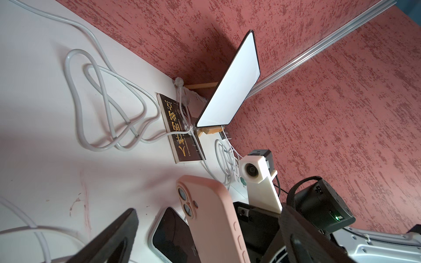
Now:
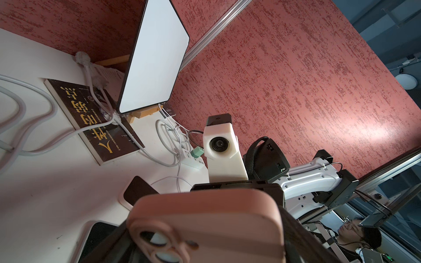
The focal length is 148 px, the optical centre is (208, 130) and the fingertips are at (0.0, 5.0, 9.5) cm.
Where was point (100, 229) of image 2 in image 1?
[171, 213]
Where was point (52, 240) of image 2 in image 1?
[143, 206]
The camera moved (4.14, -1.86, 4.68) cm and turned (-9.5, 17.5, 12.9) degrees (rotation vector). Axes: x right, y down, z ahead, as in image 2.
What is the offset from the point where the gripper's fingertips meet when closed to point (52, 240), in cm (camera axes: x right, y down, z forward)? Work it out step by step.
In image 1: (143, 206)
Lens distortion: small
Without the rotation = (143, 206) rotated by (9.5, -17.5, -12.9) degrees = (107, 206)
Parallax in x = 107 - 52 = 55 px
Pixels from centre = 107 - 208 = -101 px
Depth = (focal length × move right - pixels from centre × move ahead) / parallax = (148 × 4.14 - (-101) × 4.68) / 55 = (612.72 - (-472.68)) / 55 = 1085.4 / 55 = 19.7 cm
Right of the camera ≈ -21.0 cm
Down from the camera ≈ 13.8 cm
Offset = (right, down, depth) - fingertips = (-21.0, 13.8, 19.7) - (0.0, 5.0, 9.5) = (-21.0, 8.8, 10.2) cm
Between the fingers? no
